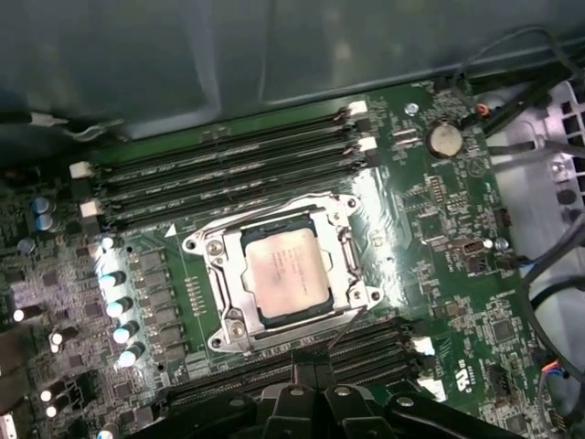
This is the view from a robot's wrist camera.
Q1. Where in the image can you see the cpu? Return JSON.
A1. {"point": [288, 273]}

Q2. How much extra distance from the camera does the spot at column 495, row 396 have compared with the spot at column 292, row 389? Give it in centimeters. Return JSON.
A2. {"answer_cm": 10.5}

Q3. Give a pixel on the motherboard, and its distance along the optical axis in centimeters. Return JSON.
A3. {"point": [439, 229], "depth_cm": 22.0}

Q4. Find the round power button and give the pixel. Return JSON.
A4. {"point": null}

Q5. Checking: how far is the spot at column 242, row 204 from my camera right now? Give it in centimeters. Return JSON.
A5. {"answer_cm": 20.4}

